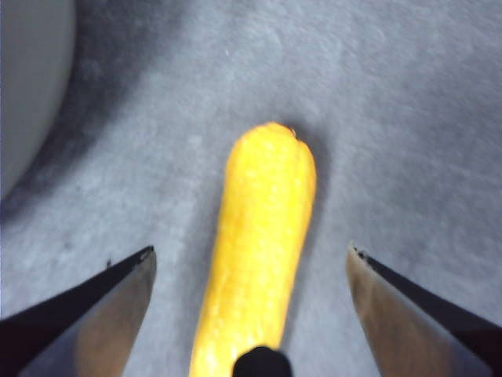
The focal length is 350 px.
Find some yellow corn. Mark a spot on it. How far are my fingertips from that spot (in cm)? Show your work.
Where the fingertips would meet: pixel (260, 272), depth ≈ 12.3 cm
Yellow corn: pixel (269, 192), depth ≈ 14.7 cm
Ahead = object depth - fingertip depth = 14.7 - 12.3 = 2.4 cm
Right of the fingertips ≈ 0.4 cm
Down from the fingertips ≈ -2.8 cm
Distance = sqrt(ahead^2 + right^2 + down^2) = sqrt(2.4^2 + 0.4^2 + (-2.8)^2) = 3.7 cm
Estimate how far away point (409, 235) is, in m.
0.175
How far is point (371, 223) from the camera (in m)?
0.177
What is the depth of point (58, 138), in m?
0.189
